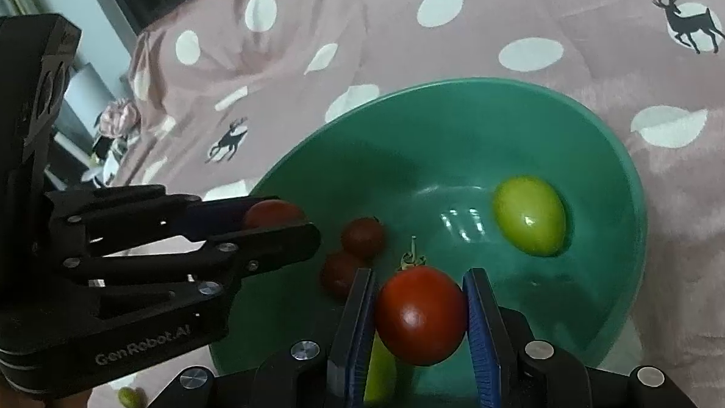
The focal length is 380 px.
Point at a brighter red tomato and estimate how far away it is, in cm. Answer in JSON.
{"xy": [421, 314], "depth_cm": 10.1}
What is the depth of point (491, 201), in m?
0.236
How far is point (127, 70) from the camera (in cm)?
112.6
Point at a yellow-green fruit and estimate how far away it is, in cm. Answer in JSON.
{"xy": [382, 369], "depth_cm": 16.1}
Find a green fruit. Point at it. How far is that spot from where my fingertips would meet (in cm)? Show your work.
Where the fingertips would meet: at (422, 285), depth ≈ 12.9 cm
Green fruit: at (530, 215), depth ≈ 19.1 cm
Ahead = object depth − fingertip depth = 19.1 − 12.9 = 6.2 cm
Right of the fingertips ≈ 5.7 cm
Down from the fingertips ≈ -1.9 cm
Distance = √(ahead² + right² + down²) = √(6.2² + 5.7² + (-1.9)²) = 8.6 cm
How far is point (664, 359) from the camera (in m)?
0.137
